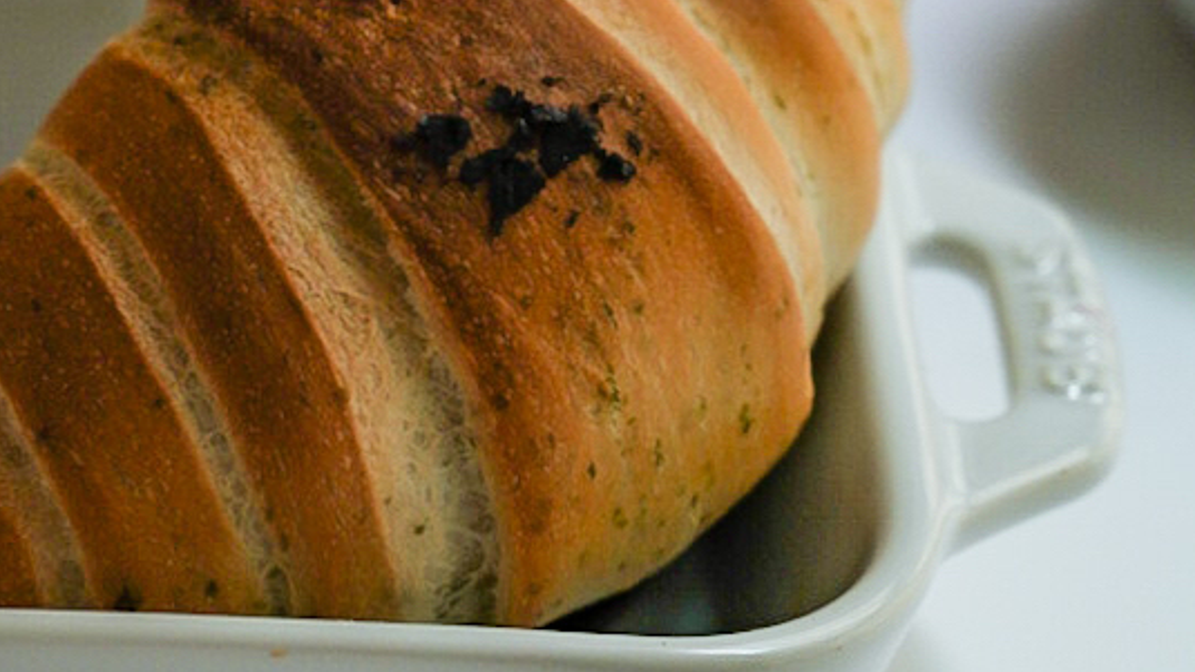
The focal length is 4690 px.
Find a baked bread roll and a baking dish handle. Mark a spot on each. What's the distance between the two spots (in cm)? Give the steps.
Baked bread roll: pixel (383, 266), depth ≈ 43.8 cm
Baking dish handle: pixel (1035, 351), depth ≈ 47.9 cm
Gap across the image ≈ 6.8 cm
Depth gap = 47.9 - 43.8 = 4.1 cm
Total distance = √(gap across the image² + depth gap²) = √(6.8² + 4.1²) = 7.9 cm
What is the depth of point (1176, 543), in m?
0.513
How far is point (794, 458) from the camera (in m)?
0.464
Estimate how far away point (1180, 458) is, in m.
0.525
